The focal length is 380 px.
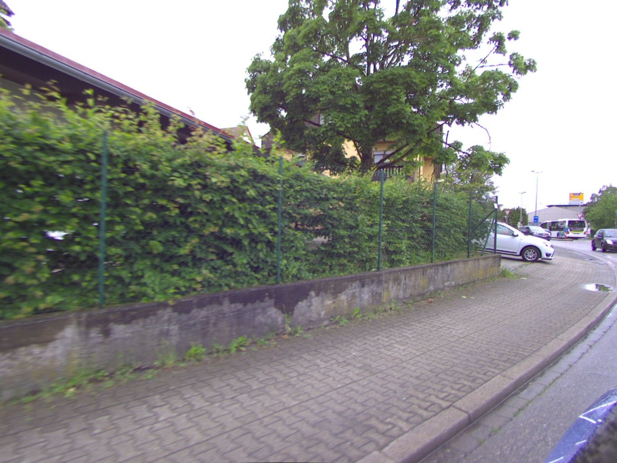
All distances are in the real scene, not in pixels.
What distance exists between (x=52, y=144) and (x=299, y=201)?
10.6 feet

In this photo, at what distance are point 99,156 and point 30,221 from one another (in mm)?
867

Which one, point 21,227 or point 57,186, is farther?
point 57,186

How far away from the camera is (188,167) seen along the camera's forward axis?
4286mm

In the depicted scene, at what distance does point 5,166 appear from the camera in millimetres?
3024

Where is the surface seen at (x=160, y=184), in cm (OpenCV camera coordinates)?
(-160, -49, 403)

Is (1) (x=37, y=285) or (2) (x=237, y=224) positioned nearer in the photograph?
(1) (x=37, y=285)

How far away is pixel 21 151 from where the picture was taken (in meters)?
3.07

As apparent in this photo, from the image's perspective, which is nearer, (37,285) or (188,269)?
(37,285)

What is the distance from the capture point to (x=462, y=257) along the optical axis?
1007 cm

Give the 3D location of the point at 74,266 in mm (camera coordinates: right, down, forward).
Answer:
(-2305, 326, 3633)

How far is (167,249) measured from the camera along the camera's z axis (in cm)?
414

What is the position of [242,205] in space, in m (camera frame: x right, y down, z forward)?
(-0.83, -0.31, 4.75)

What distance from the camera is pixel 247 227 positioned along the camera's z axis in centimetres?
487

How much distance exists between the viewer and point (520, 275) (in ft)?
37.5

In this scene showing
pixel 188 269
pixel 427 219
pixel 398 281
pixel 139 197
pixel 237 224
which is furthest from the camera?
pixel 427 219

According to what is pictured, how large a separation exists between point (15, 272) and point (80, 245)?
54 cm

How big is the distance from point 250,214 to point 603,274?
12.9 metres

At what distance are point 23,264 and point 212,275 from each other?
6.21 feet

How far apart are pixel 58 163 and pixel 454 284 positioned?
7555 millimetres

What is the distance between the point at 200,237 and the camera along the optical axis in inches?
173

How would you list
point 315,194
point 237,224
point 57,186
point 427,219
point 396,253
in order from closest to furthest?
1. point 57,186
2. point 237,224
3. point 315,194
4. point 396,253
5. point 427,219

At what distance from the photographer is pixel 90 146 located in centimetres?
355
